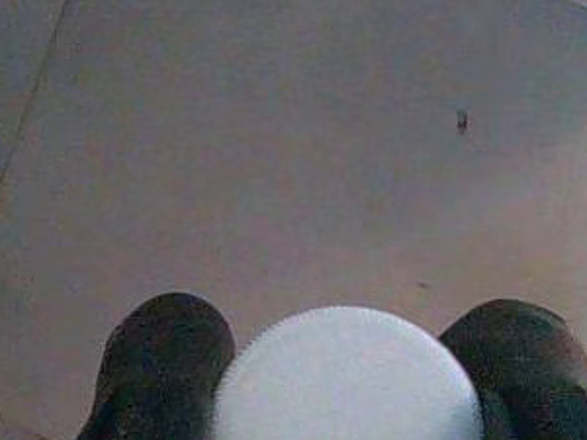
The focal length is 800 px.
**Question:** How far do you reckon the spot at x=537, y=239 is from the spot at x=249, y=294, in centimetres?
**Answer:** 22.2

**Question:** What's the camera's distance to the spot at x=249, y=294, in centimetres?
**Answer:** 62.4

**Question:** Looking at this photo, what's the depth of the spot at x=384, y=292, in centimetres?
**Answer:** 61.0

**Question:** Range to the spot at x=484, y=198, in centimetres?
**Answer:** 60.6

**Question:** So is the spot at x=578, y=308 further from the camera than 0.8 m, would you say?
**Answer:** no

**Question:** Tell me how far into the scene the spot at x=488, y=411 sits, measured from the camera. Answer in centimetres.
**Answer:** 7.9

